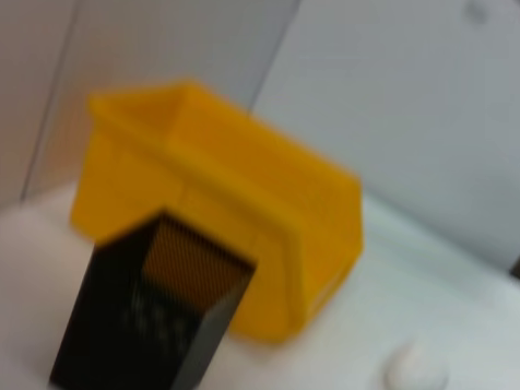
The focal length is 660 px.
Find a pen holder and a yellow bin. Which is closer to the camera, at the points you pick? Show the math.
Pen holder: at (140, 347), depth ~ 36.6 cm
Yellow bin: at (136, 173), depth ~ 48.1 cm
Comparison: 36.6 < 48.1
Closer: pen holder
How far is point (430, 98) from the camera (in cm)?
79.5
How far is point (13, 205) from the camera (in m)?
0.530
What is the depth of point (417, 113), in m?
0.807
